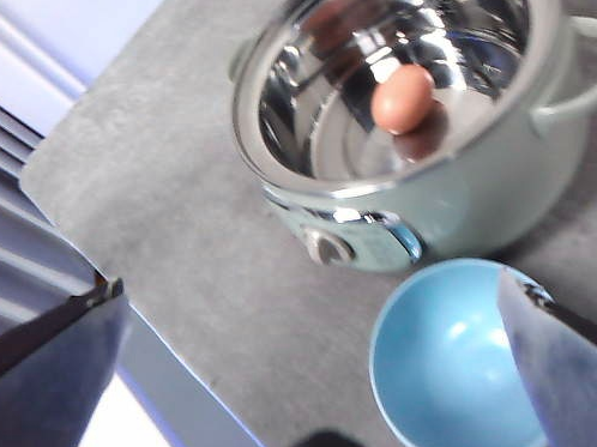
* **the brown egg at (404, 97) offset from fingertips along pointing direction (metres):** 0.29
* **lateral correction for the brown egg at (404, 97):** right
